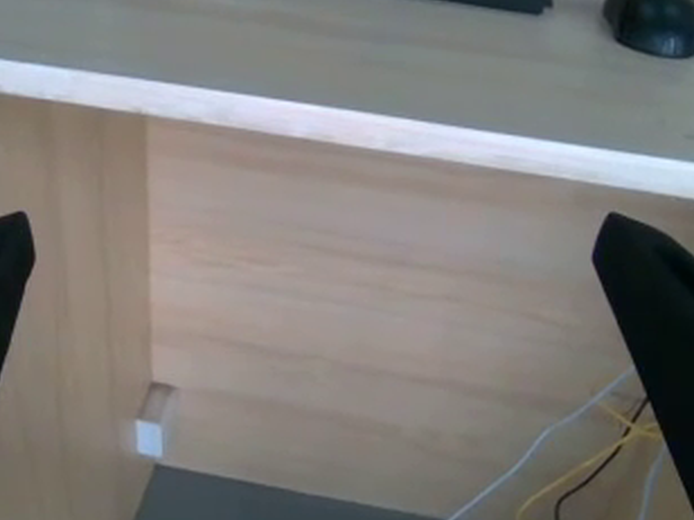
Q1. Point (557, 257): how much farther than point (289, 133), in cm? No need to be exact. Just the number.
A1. 57

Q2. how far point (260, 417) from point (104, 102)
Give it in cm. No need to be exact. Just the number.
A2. 84

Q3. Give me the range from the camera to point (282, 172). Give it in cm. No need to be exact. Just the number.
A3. 86

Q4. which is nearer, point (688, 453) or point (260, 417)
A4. point (688, 453)

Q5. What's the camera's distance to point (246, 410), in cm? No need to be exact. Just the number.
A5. 111

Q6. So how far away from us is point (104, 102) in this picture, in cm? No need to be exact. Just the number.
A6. 34

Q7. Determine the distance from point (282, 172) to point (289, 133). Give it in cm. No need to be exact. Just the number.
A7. 52

